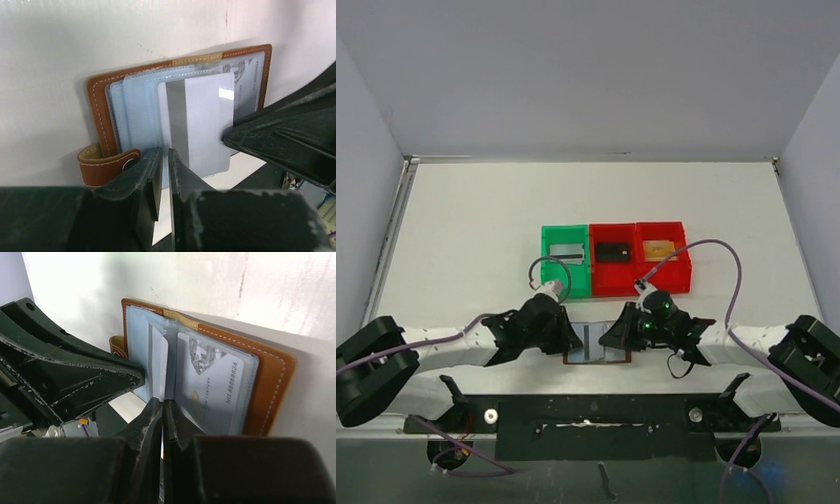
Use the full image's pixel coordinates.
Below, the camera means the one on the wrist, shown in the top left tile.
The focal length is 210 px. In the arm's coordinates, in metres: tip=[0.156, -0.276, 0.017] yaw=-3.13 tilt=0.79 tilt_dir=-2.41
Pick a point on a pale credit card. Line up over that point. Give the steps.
Pale credit card: pixel (202, 121)
Going straight down, the gripper lands at: (159, 149)
Offset right in the image: about 0.032 m
Offset up in the image: about 0.018 m
Image right, in the arm's axes = (cos(yaw), sin(yaw)) = (cos(-3.13), sin(-3.13)) = (-1.000, -0.012)
Image up, in the arm's axes = (-sin(yaw), cos(yaw)) = (0.012, -1.000)
Move = offset right * image right + offset up * image up = 0.032 * (-1.000, -0.012) + 0.018 * (0.012, -1.000) = (-0.032, -0.018) m
Target = tip + move = (0.156, -0.276) + (-0.032, -0.018) = (0.124, -0.294) m
Length of the move = sqrt((-0.032)^2 + (-0.018)^2) = 0.037 m
Lined up to begin with (within 0.02 m)? 0.037 >= 0.02, so no
